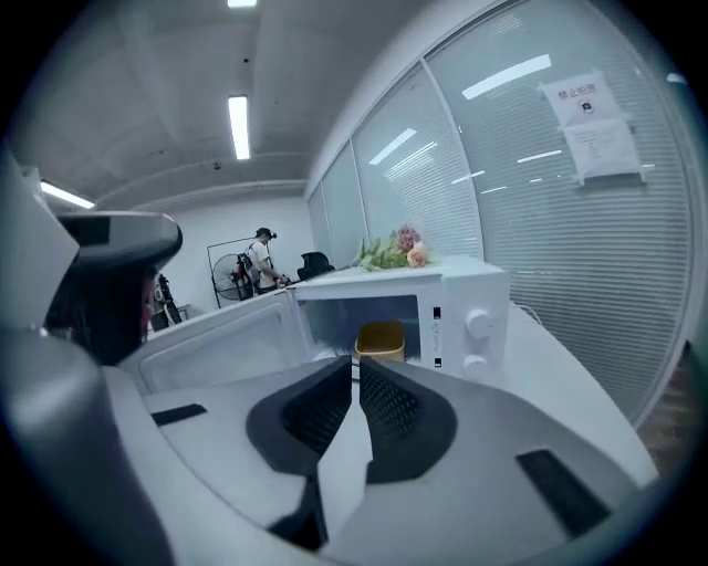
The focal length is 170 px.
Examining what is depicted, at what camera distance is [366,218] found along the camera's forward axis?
6.035ft

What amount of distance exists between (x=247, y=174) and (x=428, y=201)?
415.5cm

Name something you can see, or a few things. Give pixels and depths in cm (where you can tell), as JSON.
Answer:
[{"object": "microwave", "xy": [477, 297], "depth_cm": 21.7}, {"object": "container", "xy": [379, 339]}]

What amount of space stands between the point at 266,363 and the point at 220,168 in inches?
153.16

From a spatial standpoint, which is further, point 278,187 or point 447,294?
point 278,187

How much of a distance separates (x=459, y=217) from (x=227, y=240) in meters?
4.26

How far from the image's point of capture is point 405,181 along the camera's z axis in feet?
4.04

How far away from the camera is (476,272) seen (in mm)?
221

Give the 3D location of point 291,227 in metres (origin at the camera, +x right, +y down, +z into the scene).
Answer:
(-1.563, -1.269, 3.826)

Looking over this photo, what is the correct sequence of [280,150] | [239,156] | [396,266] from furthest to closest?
[280,150] > [239,156] > [396,266]

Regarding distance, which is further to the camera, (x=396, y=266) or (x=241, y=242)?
(x=241, y=242)

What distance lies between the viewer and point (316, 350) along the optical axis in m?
0.47

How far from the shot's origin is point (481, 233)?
2.734 ft

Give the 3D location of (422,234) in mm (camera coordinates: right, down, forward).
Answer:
(524, -350, 1244)

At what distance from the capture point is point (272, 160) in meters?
3.27

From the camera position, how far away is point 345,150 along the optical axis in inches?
73.36

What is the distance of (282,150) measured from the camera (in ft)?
10.91

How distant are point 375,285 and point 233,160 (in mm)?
4208
